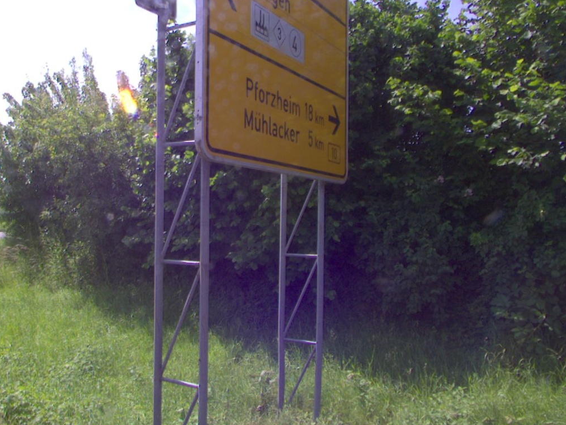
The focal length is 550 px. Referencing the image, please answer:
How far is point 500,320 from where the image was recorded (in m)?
7.18

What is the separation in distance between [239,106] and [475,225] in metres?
4.86

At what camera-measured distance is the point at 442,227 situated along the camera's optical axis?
26.5ft

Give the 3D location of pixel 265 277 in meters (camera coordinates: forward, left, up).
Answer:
(9.46, 0.32, -1.06)

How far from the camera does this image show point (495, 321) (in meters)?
7.18

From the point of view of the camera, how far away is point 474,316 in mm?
7400

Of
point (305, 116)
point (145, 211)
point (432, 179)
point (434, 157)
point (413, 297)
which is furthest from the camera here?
point (145, 211)

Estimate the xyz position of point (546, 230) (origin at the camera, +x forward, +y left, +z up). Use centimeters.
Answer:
(688, -295, -20)

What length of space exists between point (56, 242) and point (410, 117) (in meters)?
7.29

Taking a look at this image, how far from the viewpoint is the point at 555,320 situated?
6.54 meters

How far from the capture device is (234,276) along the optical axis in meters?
9.58

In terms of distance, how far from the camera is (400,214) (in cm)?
785

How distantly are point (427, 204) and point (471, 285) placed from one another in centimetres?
122

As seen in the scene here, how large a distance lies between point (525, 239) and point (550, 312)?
79 centimetres

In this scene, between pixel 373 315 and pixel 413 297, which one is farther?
pixel 373 315

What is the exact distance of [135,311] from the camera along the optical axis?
8.92 metres

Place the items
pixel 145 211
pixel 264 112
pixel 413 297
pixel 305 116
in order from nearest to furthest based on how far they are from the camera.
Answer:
pixel 264 112 → pixel 305 116 → pixel 413 297 → pixel 145 211

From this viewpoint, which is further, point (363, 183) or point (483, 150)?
point (363, 183)

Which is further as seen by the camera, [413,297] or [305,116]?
[413,297]

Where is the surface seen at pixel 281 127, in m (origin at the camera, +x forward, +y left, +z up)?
(4.56, 0.03, 0.67)

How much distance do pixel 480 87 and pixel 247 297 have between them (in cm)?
454

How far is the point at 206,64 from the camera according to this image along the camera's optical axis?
3380 millimetres

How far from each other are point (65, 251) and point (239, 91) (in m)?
9.87
